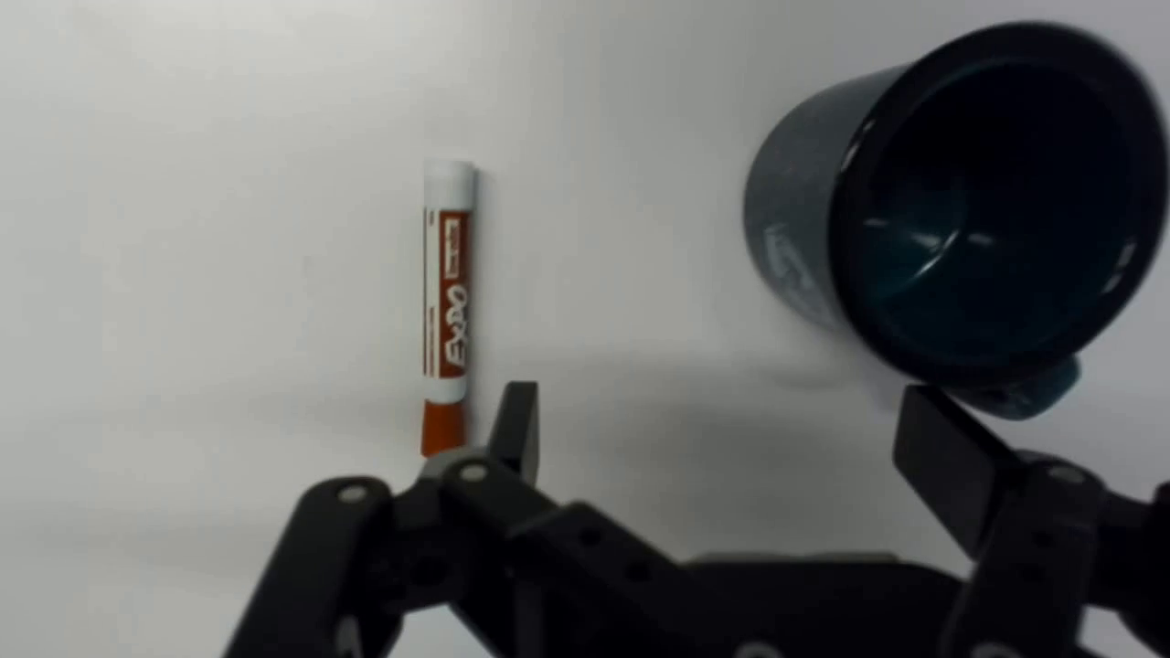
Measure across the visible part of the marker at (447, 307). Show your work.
Physical size ≈ 1.6 cm
Edge pixels: (424, 307), (468, 308)
Apparent size = √((468 - 424)² + (308 - 307)²) = 44 px
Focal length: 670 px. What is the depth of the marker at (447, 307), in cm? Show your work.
Depth = focal length × physical size / apparent size = 670 × 1.6 / 44 = 24.4 cm
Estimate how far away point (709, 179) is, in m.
0.27
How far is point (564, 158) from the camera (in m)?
0.26
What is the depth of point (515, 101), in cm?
25.4
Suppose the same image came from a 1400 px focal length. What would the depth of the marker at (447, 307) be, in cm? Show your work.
Depth = focal length × physical size / apparent size = 1400 × 1.6 / 44 = 50.9 cm
